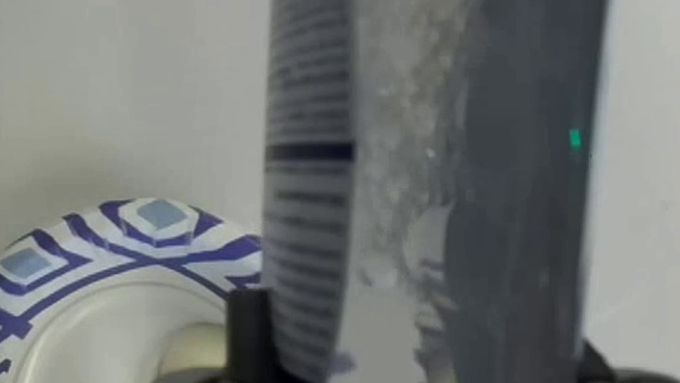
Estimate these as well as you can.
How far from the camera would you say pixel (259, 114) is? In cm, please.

35.4 cm or so.

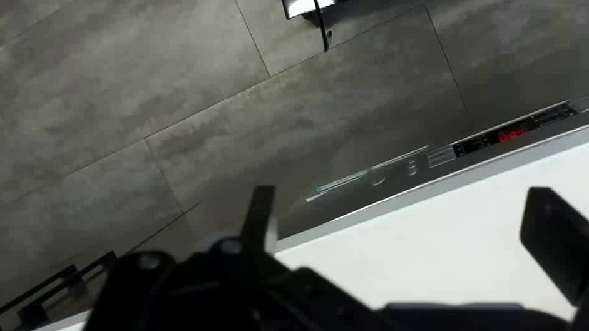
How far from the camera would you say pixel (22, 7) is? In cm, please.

152.5 cm or so.

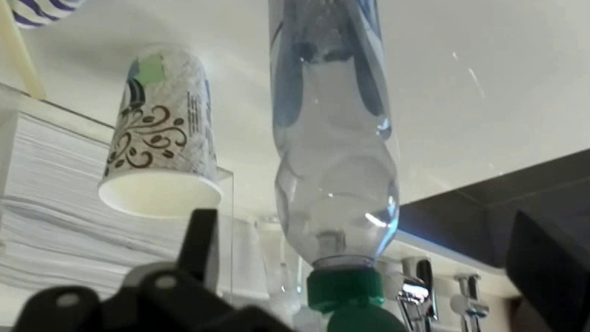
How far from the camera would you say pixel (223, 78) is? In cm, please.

45.2 cm or so.

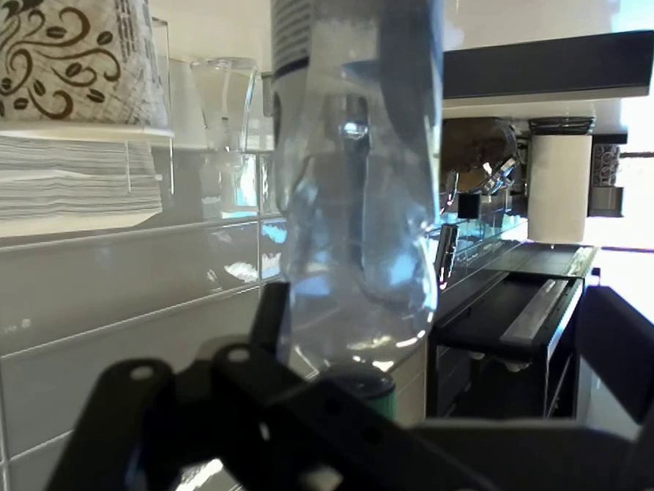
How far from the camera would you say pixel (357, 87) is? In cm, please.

16.3 cm or so.

